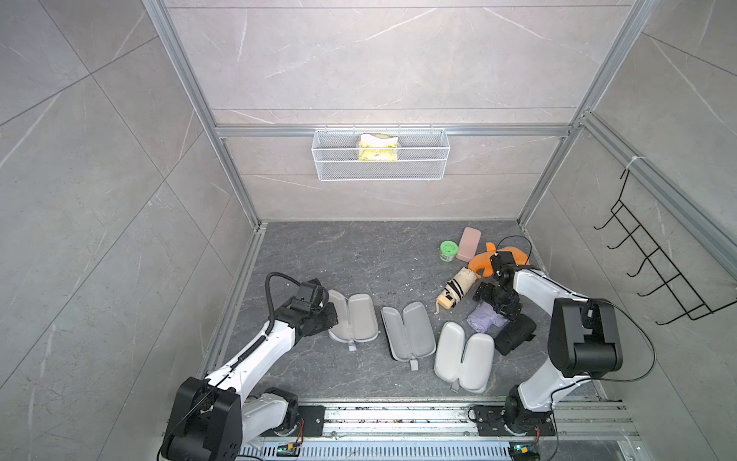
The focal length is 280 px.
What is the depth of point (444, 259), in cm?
109.0
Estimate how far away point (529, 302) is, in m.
0.982
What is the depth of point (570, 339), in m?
1.025
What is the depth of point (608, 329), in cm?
48.1
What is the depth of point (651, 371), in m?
0.455
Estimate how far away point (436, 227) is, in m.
1.219
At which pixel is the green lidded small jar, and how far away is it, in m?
(448, 249), 1.072 m
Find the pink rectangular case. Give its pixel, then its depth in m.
(470, 239), 1.131 m
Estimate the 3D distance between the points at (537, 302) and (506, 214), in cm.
74.4
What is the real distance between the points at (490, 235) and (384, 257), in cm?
46.5
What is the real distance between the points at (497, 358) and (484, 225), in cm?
57.3
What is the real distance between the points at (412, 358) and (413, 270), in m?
0.333
